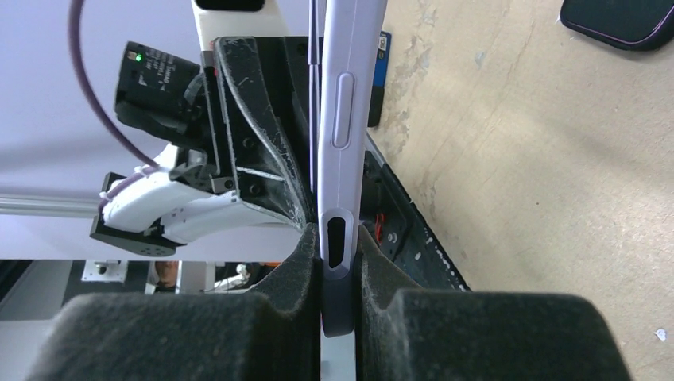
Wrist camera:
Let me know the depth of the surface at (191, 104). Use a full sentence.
In this image, the depth of the surface at (191, 104) is roughly 10.4 inches.
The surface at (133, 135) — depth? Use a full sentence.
The surface at (133, 135) has a depth from the camera of 26.1 inches.
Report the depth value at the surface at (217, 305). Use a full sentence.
Relative to the camera, the surface at (217, 305) sits at a depth of 1.4 inches.
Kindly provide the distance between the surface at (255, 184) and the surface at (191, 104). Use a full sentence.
From the surface at (255, 184) to the surface at (191, 104) it is 4.1 inches.
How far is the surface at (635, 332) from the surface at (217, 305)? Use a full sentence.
Measured point to point, the surface at (635, 332) and the surface at (217, 305) are 9.4 inches apart.
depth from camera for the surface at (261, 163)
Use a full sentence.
In this image, the depth of the surface at (261, 163) is roughly 8.0 inches.
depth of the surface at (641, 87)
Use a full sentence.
The camera depth at the surface at (641, 87) is 7.5 inches.
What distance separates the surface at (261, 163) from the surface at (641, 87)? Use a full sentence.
A string stretched from the surface at (261, 163) to the surface at (641, 87) would measure 8.6 inches.
